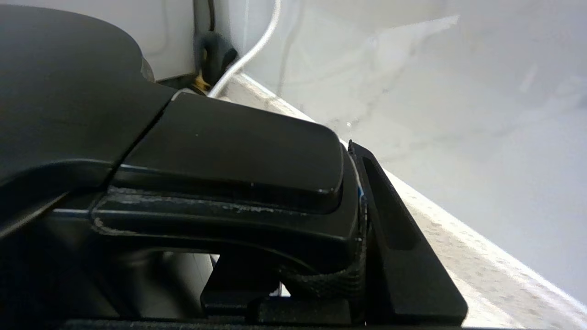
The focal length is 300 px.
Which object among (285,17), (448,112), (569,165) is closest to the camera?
(569,165)

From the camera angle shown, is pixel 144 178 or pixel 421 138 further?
pixel 421 138

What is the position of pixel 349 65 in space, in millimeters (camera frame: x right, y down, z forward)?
(59, -107, 313)

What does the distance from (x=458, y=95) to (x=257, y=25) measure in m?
0.272

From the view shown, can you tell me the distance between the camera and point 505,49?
20.8cm

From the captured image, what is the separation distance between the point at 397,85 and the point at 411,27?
0.053 metres

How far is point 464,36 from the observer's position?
0.222 meters

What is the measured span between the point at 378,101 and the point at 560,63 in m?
0.143

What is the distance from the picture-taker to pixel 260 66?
1.353 ft

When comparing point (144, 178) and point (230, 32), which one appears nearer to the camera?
point (144, 178)

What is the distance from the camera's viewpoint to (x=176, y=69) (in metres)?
0.452

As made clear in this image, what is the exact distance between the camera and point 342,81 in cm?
32.7

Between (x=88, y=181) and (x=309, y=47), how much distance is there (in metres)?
0.318

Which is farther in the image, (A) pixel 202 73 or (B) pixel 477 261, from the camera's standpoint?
(A) pixel 202 73

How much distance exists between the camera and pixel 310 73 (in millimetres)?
355

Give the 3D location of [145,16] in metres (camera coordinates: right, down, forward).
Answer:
(-0.194, -0.196, 0.383)

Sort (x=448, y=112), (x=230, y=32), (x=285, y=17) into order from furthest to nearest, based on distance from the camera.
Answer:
1. (x=230, y=32)
2. (x=285, y=17)
3. (x=448, y=112)

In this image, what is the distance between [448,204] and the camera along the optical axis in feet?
0.957

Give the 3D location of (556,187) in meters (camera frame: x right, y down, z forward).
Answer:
(0.198, 0.016, 0.220)

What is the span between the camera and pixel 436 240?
29.2cm

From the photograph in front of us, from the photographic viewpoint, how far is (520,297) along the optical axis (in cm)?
25.6

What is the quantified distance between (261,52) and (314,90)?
10.2 cm
